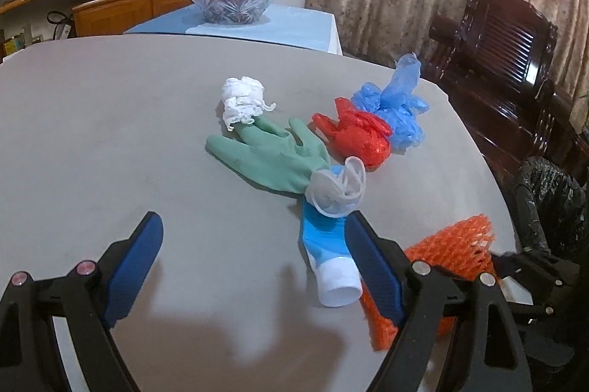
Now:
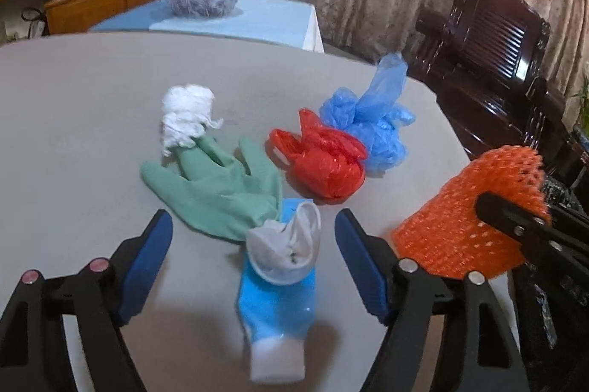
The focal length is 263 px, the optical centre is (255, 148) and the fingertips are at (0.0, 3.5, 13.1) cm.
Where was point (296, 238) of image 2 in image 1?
[347, 182]
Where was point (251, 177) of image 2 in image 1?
[302, 147]
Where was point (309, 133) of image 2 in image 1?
[345, 115]
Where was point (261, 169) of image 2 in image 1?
[309, 141]
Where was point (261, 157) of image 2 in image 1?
[308, 132]
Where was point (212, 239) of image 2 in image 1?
[274, 194]
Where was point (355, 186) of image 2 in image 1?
[383, 156]
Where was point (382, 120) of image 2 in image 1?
[401, 107]
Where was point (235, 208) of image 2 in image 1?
[297, 165]
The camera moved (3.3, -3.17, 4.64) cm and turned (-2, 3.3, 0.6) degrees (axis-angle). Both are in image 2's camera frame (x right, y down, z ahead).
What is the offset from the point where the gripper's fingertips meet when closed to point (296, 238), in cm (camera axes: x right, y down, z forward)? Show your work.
Same point in image 1: (347, 182)
Lens distortion: small
Without the rotation = (347, 182) rotated by (2, -3.3, -0.6) degrees = (330, 171)
Parallax in y = 171 - 238 = -67 px
Pixels from centre = 171 - 148 = 23 px
Depth = (focal length * move down - pixels from centre * move ahead) / parallax = (263 * (-3.17) - 23 * 4.64) / (-67) = (-833.71 - 106.72) / (-67) = -940.43 / (-67) = 14.0 cm
Right of the camera ≈ 2.3 cm
Down from the camera ≈ 5.1 cm
Offset = (right, down, depth) - fingertips = (2.3, 5.1, 14.0) - (0.0, 3.5, 13.1) = (2.3, 1.6, 0.9) cm
Is that point where the fingertips would close? maybe
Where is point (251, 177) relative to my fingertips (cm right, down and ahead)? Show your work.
Same point in image 1: (302, 147)
Lens distortion: small
Without the rotation = (302, 147) rotated by (2, -3.3, -0.6) degrees = (286, 137)
Parallax in y = 137 - 177 = -40 px
Pixels from centre = 137 - 148 = -11 px
Depth = (focal length * move down - pixels from centre * move ahead) / parallax = (263 * (-3.17) - (-11) * 4.64) / (-40) = (-833.71 - (-51.04)) / (-40) = -782.67 / (-40) = 19.6 cm
Right of the camera = (x - centre x) * depth / focal length = (251 - 255) * 19.6 / 263 = -0.3 cm
Down from the camera = (y - centre y) * depth / focal length = (177 - 148) * 19.6 / 263 = 2.2 cm
Offset = (right, down, depth) - fingertips = (-0.3, 2.2, 19.6) - (0.0, 3.5, 13.1) = (-0.3, -1.3, 6.5) cm
Is that point where the fingertips would close? no
